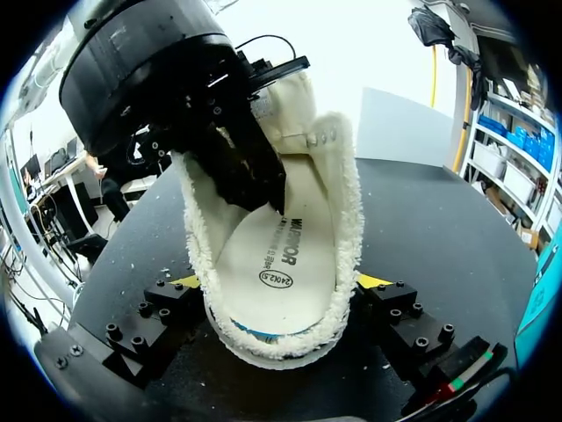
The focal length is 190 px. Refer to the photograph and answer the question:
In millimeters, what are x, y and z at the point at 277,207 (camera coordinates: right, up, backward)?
(-4, 1, -132)

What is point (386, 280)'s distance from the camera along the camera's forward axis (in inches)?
4.56

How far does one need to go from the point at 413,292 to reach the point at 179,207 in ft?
0.73

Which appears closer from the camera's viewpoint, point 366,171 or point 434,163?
point 366,171

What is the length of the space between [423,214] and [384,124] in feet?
0.66

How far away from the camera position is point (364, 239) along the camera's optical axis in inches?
6.02

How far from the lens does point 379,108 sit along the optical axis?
27.2 centimetres

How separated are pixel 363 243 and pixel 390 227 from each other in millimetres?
44

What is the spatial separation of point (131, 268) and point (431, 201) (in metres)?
0.37

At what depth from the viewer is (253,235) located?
115 mm

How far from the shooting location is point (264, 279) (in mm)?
90

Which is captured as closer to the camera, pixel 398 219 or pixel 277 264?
pixel 277 264

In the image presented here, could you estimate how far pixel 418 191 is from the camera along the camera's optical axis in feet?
0.75

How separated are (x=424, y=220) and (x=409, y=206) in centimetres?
3.0

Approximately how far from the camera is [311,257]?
10.0 cm

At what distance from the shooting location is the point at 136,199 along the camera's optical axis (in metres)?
1.58

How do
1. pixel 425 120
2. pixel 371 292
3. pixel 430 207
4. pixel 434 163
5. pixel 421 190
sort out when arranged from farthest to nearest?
pixel 434 163, pixel 425 120, pixel 421 190, pixel 430 207, pixel 371 292

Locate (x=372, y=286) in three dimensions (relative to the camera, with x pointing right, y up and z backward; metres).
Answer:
(0.046, -0.039, -0.081)

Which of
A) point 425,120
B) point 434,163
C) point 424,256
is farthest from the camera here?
point 434,163

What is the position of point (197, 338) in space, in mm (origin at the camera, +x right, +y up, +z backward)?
(-51, -77, -81)

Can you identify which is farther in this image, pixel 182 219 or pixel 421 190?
pixel 421 190

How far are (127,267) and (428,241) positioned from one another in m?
0.29

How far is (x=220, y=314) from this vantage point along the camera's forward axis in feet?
0.21
